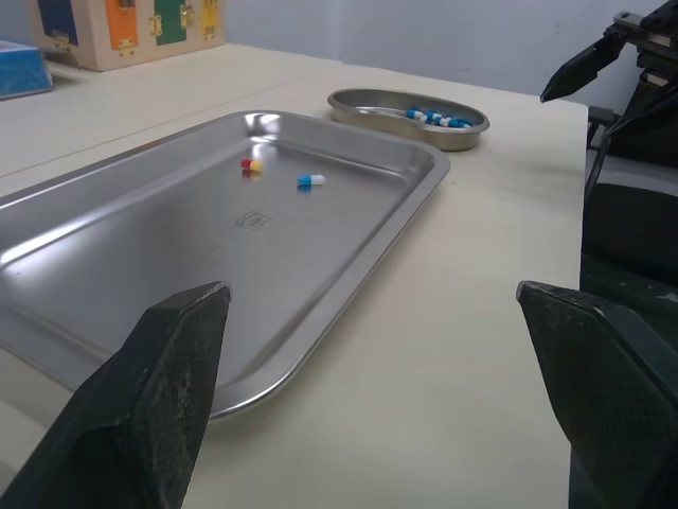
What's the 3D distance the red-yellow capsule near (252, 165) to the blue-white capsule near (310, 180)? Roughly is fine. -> 54 millimeters
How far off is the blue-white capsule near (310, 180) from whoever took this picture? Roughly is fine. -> 330 millimeters
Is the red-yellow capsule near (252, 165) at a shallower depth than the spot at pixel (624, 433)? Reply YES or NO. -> NO
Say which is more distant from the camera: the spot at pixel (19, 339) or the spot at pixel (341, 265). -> the spot at pixel (341, 265)
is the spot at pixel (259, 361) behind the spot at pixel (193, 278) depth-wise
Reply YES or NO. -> NO
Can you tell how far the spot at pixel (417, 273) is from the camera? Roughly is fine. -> 240 millimeters
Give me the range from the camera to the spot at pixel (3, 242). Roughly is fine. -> 236 millimeters
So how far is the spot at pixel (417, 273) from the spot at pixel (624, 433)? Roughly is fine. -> 176 millimeters
